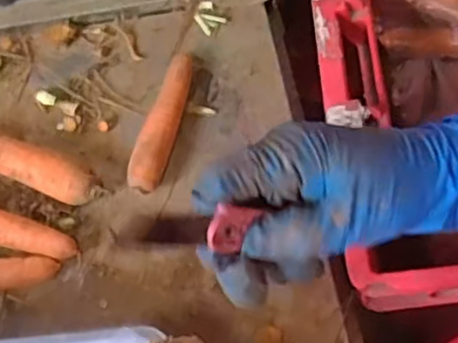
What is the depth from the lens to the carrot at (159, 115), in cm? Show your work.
Opposite edges: (187, 53), (137, 191)
Physical size parallel to the image plane ≈ 12.7 cm
Size in the image = sqrt((187 - 137)^2 + (191 - 53)^2) = 147 px
Focal length ≈ 660 px
Distance = focal length * physical size / size in the image = 660 * 12.7 / 147 = 57.0 cm
